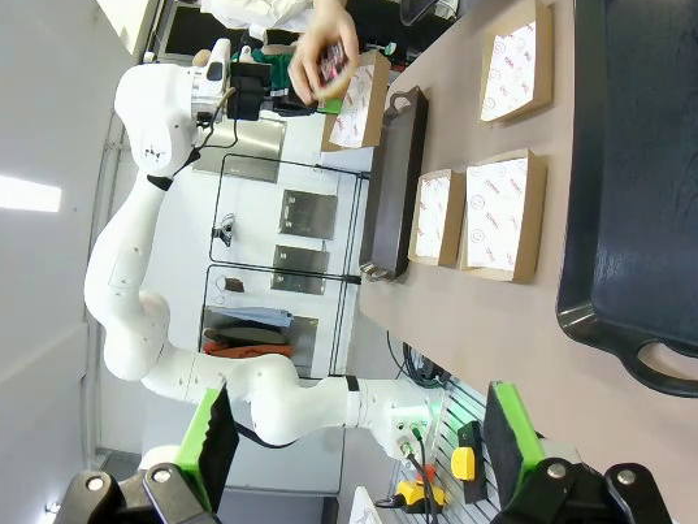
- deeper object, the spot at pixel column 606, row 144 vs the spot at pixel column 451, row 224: the spot at pixel column 451, row 224
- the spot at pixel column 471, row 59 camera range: 2 feet
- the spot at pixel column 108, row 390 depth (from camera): 13 feet
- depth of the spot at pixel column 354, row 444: 13 feet
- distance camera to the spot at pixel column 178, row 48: 14 feet
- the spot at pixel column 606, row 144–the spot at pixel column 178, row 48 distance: 16 feet
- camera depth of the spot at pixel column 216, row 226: 14 feet
